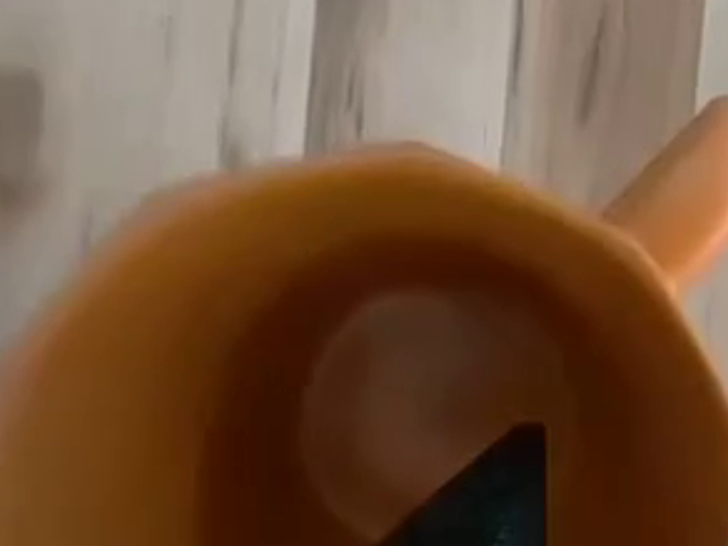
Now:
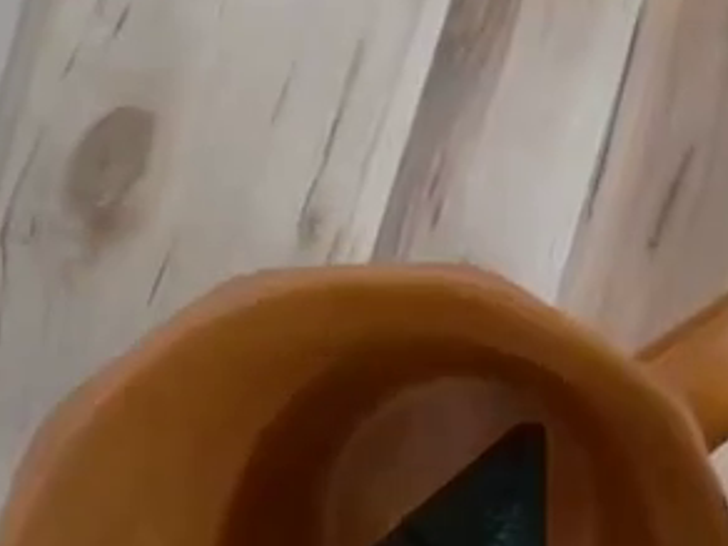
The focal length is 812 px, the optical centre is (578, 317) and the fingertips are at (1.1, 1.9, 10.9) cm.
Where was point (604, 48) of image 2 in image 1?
out of view
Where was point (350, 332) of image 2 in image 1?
[299, 241]
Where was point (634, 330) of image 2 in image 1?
[584, 197]
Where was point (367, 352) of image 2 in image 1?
[323, 261]
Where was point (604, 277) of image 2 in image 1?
[544, 150]
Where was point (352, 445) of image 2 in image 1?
[322, 369]
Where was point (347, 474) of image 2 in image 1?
[323, 403]
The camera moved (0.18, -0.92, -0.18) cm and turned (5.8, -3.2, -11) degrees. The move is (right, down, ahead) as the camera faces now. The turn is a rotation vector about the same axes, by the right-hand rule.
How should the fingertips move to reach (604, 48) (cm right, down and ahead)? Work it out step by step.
Match in image 1: out of view, so can't triangulate
Depth ≈ 19.3 cm
Right of the camera = (x - centre x) * depth / focal length = (604 - 578) * 19.3 / 812 = 0.6 cm
Down from the camera = (y - centre y) * depth / focal length = (48 - 317) * 19.3 / 812 = -6.4 cm
From the fingertips = (right, down, depth) - fingertips = (0.6, -6.4, 19.3) - (1.1, 1.9, 10.9) = (-0.5, -8.3, 8.4) cm
Between the fingers? no
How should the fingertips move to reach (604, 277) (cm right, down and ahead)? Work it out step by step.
Match in image 1: (544, 150)
Lens distortion: small
With the camera's turn undone = (544, 150) rotated by (-5.8, 3.2, 11) degrees = (614, 235)
Parallax in y = 235 - 277 = -42 px
Pixels from centre = 235 - 317 = -82 px
Depth = (focal length * move down - pixels from centre * move ahead) / parallax = (812 * (-0.92) - (-82) * (-0.18)) / (-42) = (-747.04 - 14.76) / (-42) = -761.8 / (-42) = 18.1 cm
Right of the camera = (x - centre x) * depth / focal length = (604 - 578) * 18.1 / 812 = 0.6 cm
Down from the camera = (y - centre y) * depth / focal length = (277 - 317) * 18.1 / 812 = -0.9 cm
From the fingertips = (right, down, depth) - fingertips = (0.6, -0.9, 18.1) - (1.1, 1.9, 10.9) = (-0.5, -2.8, 7.2) cm
Between the fingers? no
